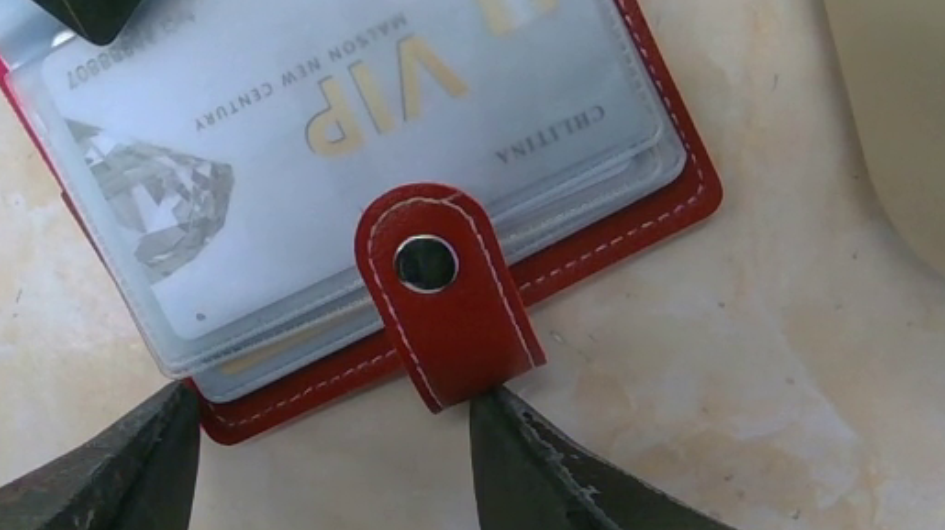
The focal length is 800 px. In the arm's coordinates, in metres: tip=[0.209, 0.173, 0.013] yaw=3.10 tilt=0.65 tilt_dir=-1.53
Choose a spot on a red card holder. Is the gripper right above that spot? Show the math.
Red card holder: at (373, 360)
Where the gripper would land: (333, 400)
Error right in the picture ≈ 0.008 m
Error up in the picture ≈ 0.010 m
Picture right, in the arm's axes = (cos(yaw), sin(yaw)) = (cos(3.10), sin(3.10)) = (-0.999, 0.042)
Picture up, in the arm's axes = (-sin(yaw), cos(yaw)) = (-0.042, -0.999)
Move = error right · picture right + error up · picture up = 0.008 · (-0.999, 0.042) + 0.010 · (-0.042, -0.999) = (-0.008, -0.010) m
Target = tip + move = (0.209, 0.173) + (-0.008, -0.010) = (0.201, 0.163) m
Length of the move = √((-0.008)² + (-0.010)²) = 0.013 m
Lined up (within 0.02 m)? 0.013 < 0.02, so yes
